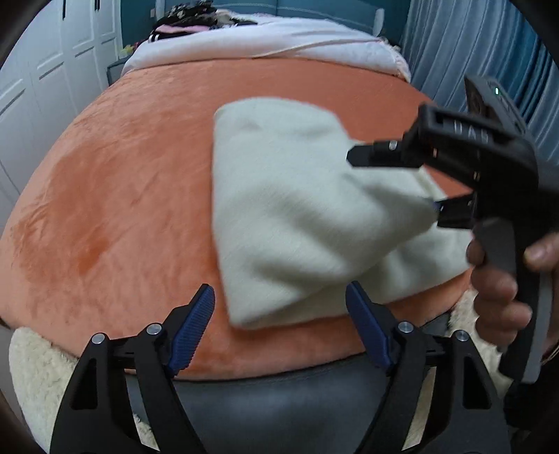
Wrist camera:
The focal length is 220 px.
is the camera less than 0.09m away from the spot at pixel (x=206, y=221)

nope

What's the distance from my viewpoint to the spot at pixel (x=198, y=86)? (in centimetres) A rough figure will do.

Depth: 47cm.

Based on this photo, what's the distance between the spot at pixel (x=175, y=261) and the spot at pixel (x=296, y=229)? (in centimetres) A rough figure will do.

That's roughly 13cm.

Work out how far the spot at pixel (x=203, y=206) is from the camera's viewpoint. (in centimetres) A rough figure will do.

Close to 24cm.

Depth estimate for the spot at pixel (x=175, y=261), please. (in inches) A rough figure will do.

8in, roughly.

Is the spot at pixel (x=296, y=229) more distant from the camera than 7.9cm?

yep

